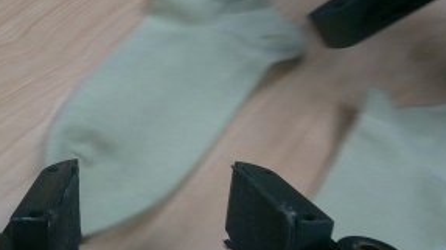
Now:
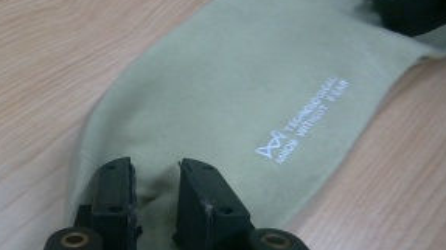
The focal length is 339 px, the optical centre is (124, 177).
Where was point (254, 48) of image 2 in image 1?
[166, 67]
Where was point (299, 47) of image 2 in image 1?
[199, 64]
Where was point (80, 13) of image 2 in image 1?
[32, 46]
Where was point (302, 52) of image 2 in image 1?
[202, 67]
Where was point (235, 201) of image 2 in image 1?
on the gripper
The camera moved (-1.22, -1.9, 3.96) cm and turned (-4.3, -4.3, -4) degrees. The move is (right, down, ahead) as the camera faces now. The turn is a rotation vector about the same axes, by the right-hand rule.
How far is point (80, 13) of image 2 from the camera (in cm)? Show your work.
Match in image 1: (32, 46)
Lens distortion: small
Corrected for the turn = (32, 46) rotated by (4.3, 4.3, 4) degrees = (67, 13)
Shift in x = 67 − 80 = -13 px
Pixels from centre = 67 − 124 = -57 px
Depth = (focal length × move right − pixels from centre × move ahead) / shift = (339 × (-1.22) − (-57) × 3.96) / (-13) = (-413.58 − (-225.72)) / (-13) = -187.86 / (-13) = 14.5 cm
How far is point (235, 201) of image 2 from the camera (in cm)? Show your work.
Match in image 1: it moves with the camera, so can't triangulate
Depth ≈ 7.6 cm
